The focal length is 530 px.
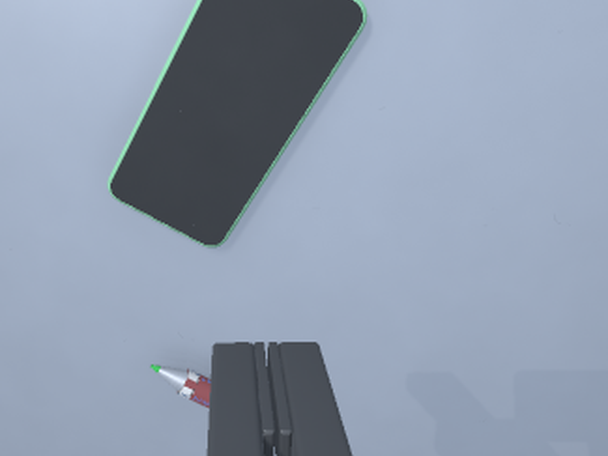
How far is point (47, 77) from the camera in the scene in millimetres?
246

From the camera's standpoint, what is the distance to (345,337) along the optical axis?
1.073 ft

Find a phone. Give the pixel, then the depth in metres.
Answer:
(234, 88), 0.246 metres

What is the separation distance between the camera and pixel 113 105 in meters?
0.254

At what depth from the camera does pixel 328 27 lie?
0.237 metres

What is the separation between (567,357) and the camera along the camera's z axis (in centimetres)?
34.0

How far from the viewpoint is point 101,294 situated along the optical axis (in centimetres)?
30.5
